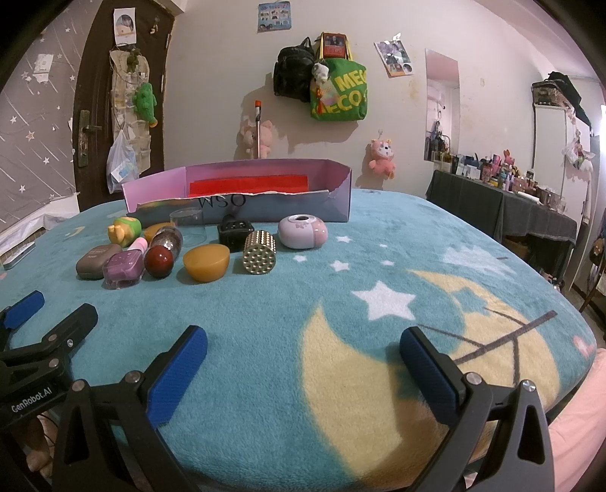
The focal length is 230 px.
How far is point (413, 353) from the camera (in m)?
0.091
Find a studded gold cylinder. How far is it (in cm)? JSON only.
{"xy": [260, 252], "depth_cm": 16.8}
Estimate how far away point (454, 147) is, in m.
1.253
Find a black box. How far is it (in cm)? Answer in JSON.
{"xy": [236, 231], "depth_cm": 20.2}
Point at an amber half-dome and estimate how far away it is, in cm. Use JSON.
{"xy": [206, 261], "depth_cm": 15.8}
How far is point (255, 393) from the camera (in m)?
0.086
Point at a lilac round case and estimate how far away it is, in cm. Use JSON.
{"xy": [303, 232], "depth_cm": 20.3}
